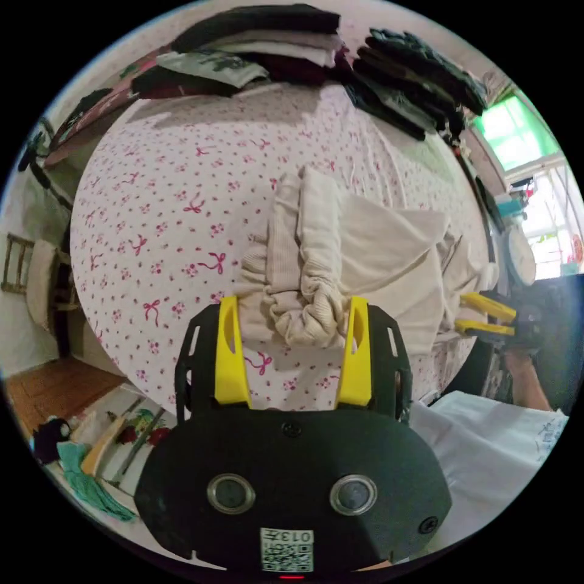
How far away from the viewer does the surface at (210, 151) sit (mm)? Relative to the camera, the surface at (210, 151) sits at a depth of 181 mm.
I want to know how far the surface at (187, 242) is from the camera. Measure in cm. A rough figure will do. In this image, the depth of the surface at (187, 242) is roughly 18 cm.
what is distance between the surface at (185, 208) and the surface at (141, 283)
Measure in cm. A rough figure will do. As the crow flies, the surface at (185, 208) to the surface at (141, 283) is 11 cm.
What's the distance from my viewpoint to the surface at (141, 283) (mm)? The surface at (141, 283) lies at roughly 157 mm from the camera.
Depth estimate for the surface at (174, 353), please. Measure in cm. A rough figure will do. Seen from the camera, the surface at (174, 353) lies at a depth of 16 cm.
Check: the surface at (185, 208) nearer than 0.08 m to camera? nope
